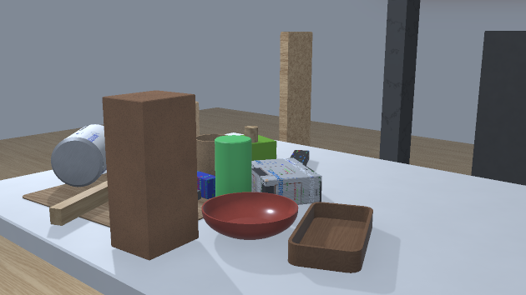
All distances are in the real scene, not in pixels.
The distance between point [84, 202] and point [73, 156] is 4.8 in.
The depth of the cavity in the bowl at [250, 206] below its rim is 1.0 in.
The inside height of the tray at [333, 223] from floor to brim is 0.7 in.
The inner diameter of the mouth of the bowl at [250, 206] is 4.2 in.
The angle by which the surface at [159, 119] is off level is 90 deg.
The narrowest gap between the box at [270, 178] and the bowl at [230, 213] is 0.9 in.
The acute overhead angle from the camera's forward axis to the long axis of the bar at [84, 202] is 17 deg.
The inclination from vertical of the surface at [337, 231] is 90 deg.
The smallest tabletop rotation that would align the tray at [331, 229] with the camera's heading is 17 deg.
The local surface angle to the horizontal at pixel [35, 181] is 0 deg.
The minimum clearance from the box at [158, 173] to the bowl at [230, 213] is 0.3 in.
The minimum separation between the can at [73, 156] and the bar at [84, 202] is 1.1 in.
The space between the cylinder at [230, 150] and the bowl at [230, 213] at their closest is 0.6 in.
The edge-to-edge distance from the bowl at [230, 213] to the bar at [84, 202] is 6.2 in.
